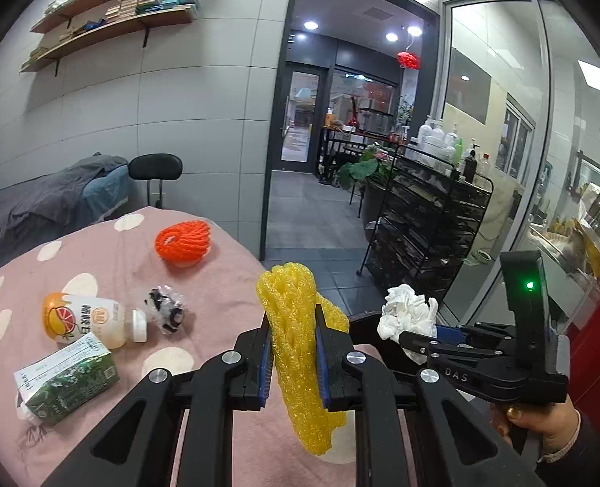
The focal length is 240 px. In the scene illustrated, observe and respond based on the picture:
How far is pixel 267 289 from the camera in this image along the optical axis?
11.8 centimetres

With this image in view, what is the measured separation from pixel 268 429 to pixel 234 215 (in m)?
1.310

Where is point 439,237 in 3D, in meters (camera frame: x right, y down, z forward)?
(0.626, -0.034, 0.958)

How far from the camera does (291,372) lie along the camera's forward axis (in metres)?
0.094

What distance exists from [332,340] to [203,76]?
51.50 inches

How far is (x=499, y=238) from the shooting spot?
6.598 feet

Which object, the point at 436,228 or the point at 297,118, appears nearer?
the point at 436,228

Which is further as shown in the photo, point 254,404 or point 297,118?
point 297,118

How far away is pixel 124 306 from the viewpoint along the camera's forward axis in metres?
0.253

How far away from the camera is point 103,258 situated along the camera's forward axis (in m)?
0.293

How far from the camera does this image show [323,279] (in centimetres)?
147.9

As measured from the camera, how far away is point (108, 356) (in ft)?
0.518

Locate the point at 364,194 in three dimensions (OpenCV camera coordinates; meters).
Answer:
(0.608, -0.462, 2.187)

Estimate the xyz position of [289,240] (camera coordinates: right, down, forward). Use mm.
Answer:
(-94, -22, 2104)

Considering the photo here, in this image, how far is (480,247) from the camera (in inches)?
79.37

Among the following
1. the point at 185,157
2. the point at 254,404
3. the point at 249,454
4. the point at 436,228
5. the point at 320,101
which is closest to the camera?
the point at 254,404

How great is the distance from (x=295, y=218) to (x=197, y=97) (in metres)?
1.725

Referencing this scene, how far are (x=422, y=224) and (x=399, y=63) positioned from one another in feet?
14.768

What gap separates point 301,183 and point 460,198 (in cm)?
313.1

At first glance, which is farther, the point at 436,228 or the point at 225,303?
the point at 436,228

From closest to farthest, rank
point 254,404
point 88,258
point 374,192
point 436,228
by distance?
point 254,404 → point 88,258 → point 436,228 → point 374,192

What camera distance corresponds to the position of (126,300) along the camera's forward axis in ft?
0.850

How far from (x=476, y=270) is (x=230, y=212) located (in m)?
2.082
